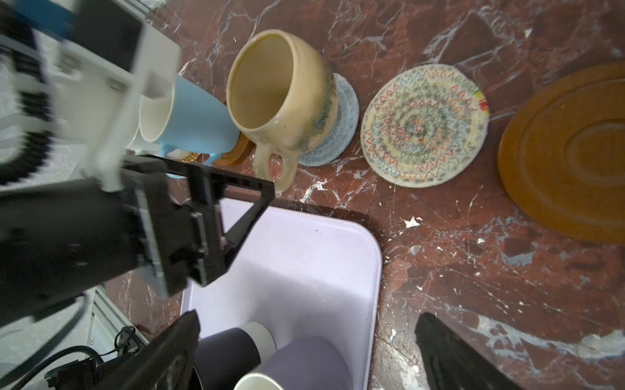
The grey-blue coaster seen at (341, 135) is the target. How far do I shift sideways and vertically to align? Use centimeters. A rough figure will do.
5 to the right, then 3 up
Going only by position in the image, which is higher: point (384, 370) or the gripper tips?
the gripper tips
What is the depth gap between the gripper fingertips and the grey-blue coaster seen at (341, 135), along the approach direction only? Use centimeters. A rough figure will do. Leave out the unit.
19
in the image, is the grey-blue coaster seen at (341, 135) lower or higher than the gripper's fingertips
higher
